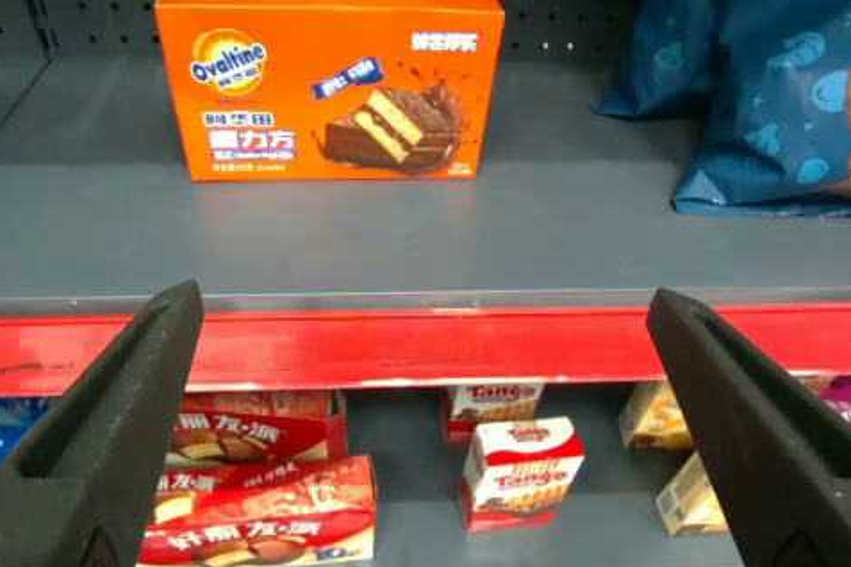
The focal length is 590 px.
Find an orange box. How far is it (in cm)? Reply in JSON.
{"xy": [332, 90], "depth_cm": 30.2}
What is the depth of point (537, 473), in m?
0.547
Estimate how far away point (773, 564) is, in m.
0.084
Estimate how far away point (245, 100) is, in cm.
30.3
